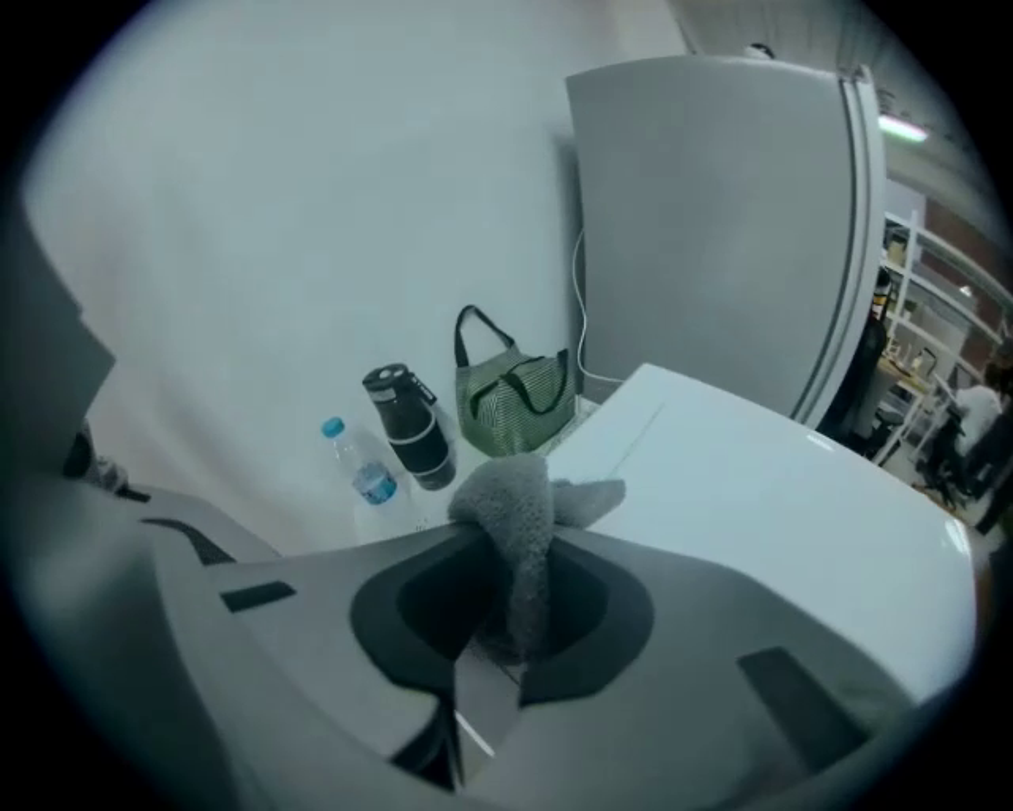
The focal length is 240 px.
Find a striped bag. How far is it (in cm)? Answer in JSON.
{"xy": [515, 401], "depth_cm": 40.0}
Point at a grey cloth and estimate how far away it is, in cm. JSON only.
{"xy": [515, 528], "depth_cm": 8.5}
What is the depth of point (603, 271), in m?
0.479
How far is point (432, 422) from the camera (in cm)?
38.3
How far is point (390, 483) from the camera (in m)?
0.367
